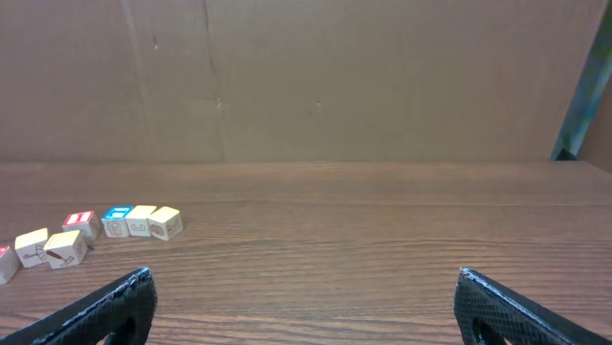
(1) Determine how far the end effector tips are from the wooden block at 31,242. [cm] A rough figure will do.
Solution: 41 centimeters.
(2) remaining end effector advance to the pale block at 64,247? [cm] A rough figure will do.
Solution: Close to 21 centimeters.
(3) Compared with the jaws, is the pale block at 64,247 on the left or the right?
Solution: The answer is left.
